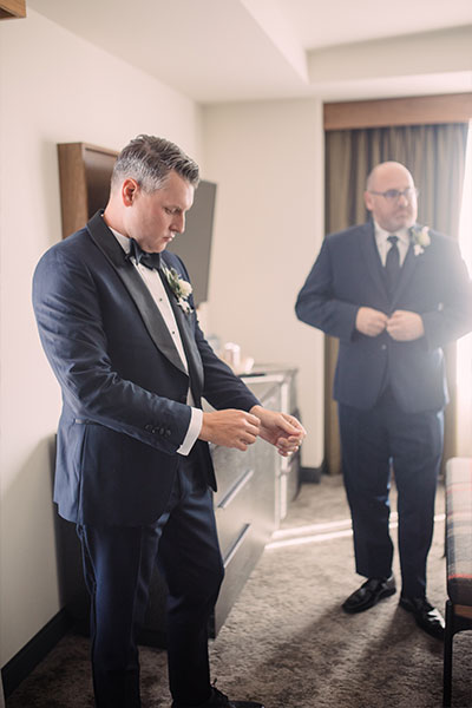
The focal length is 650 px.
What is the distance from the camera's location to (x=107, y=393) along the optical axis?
5.05 feet

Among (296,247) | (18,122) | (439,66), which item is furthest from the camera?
(296,247)

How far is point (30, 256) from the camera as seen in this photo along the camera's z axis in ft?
7.77

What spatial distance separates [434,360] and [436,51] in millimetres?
1889

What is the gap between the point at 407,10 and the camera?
3148 millimetres

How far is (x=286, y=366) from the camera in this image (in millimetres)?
4008

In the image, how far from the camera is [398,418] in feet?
8.50

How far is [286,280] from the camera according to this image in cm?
419

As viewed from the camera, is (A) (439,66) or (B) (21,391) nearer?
(B) (21,391)

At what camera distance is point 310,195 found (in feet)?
13.3

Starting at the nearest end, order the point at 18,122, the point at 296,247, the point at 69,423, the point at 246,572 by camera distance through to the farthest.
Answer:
the point at 69,423, the point at 18,122, the point at 246,572, the point at 296,247

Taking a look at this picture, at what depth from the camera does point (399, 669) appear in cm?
232

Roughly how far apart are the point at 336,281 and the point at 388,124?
1.76 metres

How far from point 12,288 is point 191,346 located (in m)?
0.78

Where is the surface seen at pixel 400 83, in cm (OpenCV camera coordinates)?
(92, -152, 367)

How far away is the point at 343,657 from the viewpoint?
2.41m

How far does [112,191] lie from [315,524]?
2492mm

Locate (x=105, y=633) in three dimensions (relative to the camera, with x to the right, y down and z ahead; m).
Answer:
(-0.35, 0.74, 1.73)

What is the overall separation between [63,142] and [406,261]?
142 centimetres

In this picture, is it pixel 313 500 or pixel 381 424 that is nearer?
pixel 381 424

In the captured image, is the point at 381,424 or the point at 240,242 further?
the point at 240,242

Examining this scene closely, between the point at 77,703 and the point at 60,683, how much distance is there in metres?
0.14

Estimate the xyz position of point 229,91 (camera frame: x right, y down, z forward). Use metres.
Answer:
(-0.04, -1.52, 3.80)
